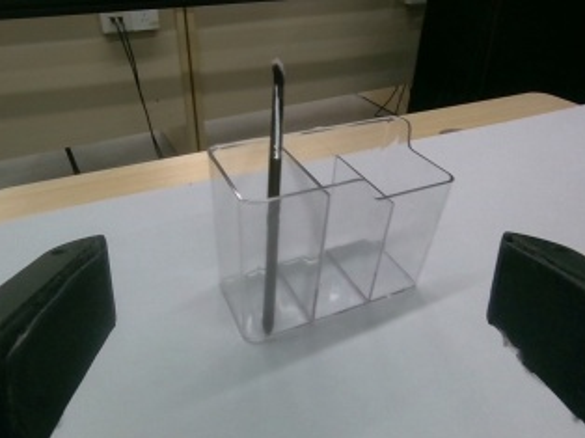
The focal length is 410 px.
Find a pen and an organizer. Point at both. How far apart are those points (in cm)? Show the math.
Pen: pixel (278, 75), depth ~ 22.1 cm
Organizer: pixel (354, 209), depth ~ 20.4 cm
Gap in the image plane ~ 8.3 cm
Depth gap = 22.1 - 20.4 = 1.7 cm
Straight-line distance = sqrt(gap in the image plane**2 + depth gap**2) = sqrt(8.3**2 + 1.7**2) = 8.5 cm
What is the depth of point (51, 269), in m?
0.072
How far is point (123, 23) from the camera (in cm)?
122.7
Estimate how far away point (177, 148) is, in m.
1.739
